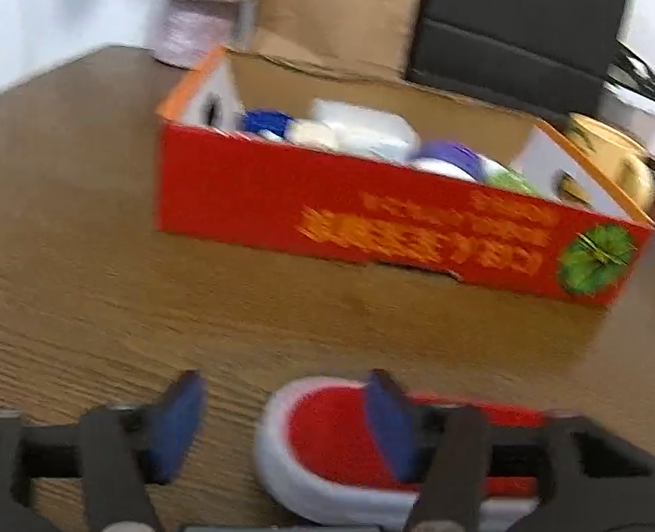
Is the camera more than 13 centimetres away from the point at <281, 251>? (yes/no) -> Yes
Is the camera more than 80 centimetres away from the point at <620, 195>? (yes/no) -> No
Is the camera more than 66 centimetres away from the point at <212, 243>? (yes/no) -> No
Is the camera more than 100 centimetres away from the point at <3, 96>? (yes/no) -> No
